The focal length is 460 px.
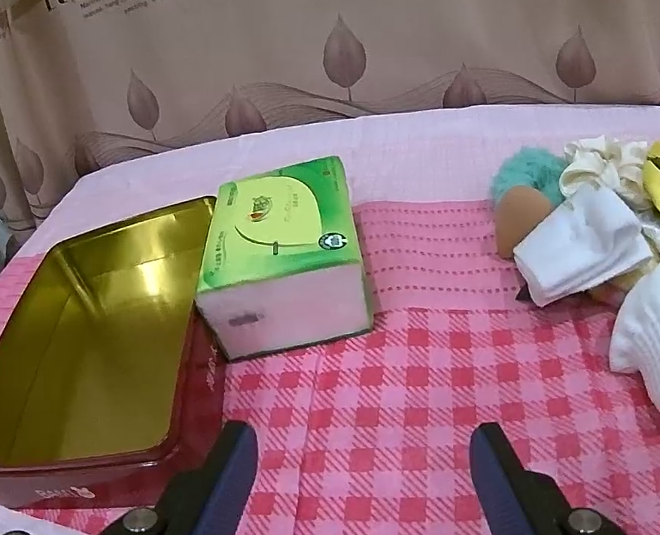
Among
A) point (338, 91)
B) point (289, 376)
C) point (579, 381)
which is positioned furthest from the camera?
point (338, 91)

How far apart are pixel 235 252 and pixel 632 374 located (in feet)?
0.769

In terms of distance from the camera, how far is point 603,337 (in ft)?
0.773

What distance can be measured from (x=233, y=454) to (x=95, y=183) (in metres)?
0.616

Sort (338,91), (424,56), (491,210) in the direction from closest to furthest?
(491,210)
(424,56)
(338,91)

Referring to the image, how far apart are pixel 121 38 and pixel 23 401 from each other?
46.9 cm

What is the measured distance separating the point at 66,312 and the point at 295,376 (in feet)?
0.793

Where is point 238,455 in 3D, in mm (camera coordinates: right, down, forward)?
(-22, 43, 98)

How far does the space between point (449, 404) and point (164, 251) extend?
27.8cm

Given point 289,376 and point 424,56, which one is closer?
point 289,376

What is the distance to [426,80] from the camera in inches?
20.51

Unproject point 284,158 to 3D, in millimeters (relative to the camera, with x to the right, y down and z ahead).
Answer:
(-52, -123, 508)

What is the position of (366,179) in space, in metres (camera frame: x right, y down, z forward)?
(0.033, -0.084, 0.431)

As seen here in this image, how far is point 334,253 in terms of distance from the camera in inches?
9.71

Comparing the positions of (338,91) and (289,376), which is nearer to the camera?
(289,376)

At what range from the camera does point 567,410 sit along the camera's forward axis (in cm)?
20.6

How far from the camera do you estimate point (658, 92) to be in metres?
0.443

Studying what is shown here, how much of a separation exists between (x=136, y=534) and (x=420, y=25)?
1.781ft

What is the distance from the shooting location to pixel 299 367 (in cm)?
26.9

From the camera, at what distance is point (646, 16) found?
1.280 feet

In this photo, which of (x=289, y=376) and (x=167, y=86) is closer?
(x=289, y=376)

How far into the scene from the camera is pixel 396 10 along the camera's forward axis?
0.469 m

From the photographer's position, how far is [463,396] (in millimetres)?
230
